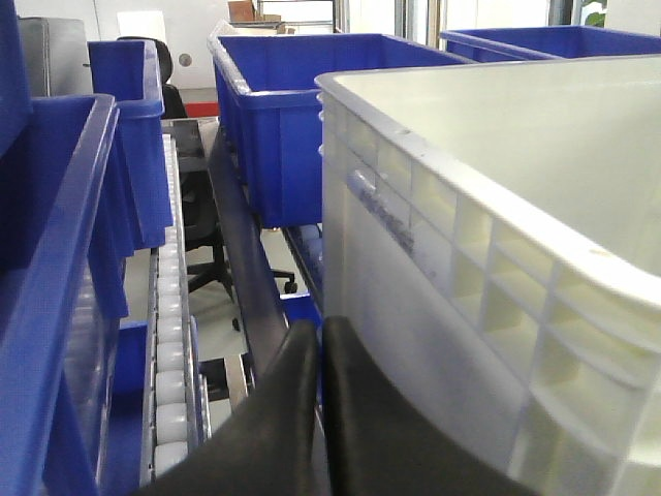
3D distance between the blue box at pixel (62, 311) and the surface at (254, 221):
438 mm
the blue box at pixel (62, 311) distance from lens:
206 mm
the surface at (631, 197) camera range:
467 mm
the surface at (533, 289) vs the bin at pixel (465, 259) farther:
The bin at pixel (465, 259)
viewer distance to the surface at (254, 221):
642 mm
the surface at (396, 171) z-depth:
238 mm
